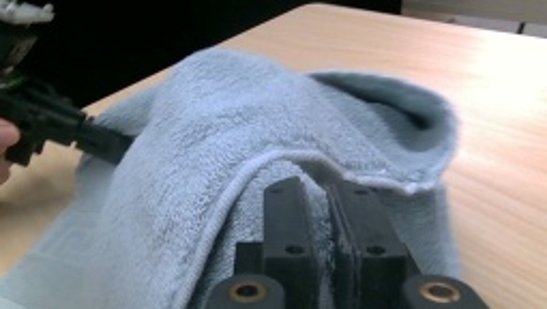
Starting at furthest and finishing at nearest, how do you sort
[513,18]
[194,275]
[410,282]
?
1. [513,18]
2. [194,275]
3. [410,282]

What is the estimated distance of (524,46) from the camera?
46.1 cm

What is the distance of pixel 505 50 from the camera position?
461 millimetres

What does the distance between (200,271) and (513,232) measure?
22.8 cm

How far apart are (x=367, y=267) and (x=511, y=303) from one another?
0.642ft

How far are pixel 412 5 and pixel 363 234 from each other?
1824 mm

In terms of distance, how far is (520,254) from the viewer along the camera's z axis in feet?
0.843

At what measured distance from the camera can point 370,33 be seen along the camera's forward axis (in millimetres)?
567

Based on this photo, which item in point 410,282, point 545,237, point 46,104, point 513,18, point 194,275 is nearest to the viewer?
point 410,282

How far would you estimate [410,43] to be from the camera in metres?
0.517

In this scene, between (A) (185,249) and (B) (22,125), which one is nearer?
(A) (185,249)

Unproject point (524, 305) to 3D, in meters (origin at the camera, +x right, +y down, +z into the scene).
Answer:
(0.127, 0.077, 0.230)

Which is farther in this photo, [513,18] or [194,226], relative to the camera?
[513,18]

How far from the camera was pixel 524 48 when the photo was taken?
45.8cm

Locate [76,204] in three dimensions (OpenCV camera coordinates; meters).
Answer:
(-0.164, 0.042, 0.385)

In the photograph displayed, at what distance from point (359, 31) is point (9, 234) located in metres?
0.435

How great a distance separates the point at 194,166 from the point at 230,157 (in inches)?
0.45

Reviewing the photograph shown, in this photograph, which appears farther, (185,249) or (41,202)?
(41,202)

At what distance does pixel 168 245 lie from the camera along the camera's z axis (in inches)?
4.57

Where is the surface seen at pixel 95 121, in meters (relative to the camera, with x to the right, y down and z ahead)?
(-0.142, -0.026, 0.373)

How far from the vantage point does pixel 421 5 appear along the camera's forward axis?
1724mm

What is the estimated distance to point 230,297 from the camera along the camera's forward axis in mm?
66

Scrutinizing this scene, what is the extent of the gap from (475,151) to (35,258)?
13.11 inches
